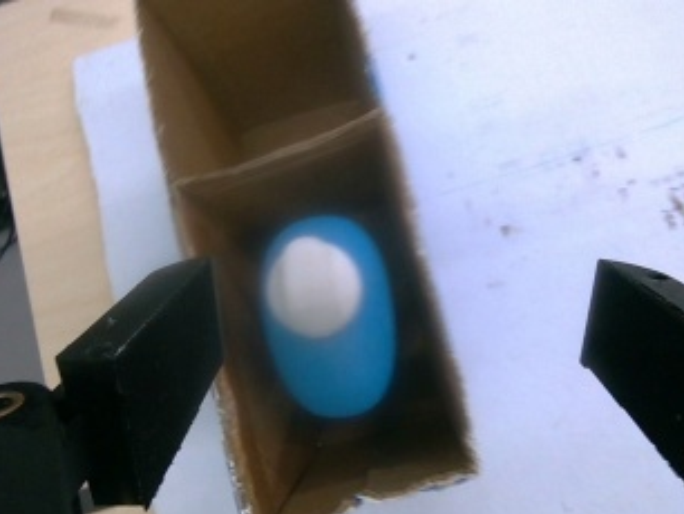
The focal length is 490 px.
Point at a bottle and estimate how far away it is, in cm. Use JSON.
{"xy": [329, 320], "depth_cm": 16.9}
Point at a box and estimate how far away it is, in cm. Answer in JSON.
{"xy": [206, 135], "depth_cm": 28.4}
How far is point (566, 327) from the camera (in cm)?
34.3
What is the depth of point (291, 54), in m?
0.298
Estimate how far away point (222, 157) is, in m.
0.306
